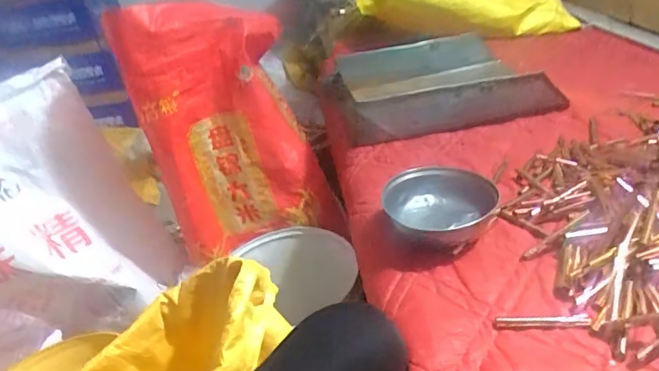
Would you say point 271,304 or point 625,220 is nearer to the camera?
point 625,220

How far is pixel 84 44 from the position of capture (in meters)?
2.31

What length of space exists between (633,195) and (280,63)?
7.452ft

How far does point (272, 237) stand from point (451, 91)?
455 mm

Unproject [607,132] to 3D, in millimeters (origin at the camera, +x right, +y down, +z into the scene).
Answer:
(444, -85, 737)

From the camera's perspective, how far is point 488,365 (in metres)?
0.43

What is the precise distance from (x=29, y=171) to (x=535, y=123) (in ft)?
3.12

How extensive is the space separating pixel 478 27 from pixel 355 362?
108.2 cm

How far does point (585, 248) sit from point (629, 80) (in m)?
0.61

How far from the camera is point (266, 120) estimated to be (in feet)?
3.25

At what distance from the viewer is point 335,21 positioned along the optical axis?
2.16 metres

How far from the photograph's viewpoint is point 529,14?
1.21 metres

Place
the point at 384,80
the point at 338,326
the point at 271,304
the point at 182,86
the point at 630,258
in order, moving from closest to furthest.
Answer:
the point at 338,326 < the point at 630,258 < the point at 271,304 < the point at 182,86 < the point at 384,80

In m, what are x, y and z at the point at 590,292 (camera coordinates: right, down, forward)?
(0.263, 0.109, 0.469)

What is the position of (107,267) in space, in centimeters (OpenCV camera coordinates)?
(-42.7, 15.8, 97.3)

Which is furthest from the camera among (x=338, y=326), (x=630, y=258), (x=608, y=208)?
(x=608, y=208)

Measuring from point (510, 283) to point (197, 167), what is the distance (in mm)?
602

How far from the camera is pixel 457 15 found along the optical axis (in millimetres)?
1224

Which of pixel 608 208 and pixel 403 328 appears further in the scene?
pixel 608 208

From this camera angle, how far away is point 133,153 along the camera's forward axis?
2.22 m

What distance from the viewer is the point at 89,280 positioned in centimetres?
95.4

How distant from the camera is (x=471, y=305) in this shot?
49.3cm

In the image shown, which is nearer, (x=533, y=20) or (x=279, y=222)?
(x=279, y=222)
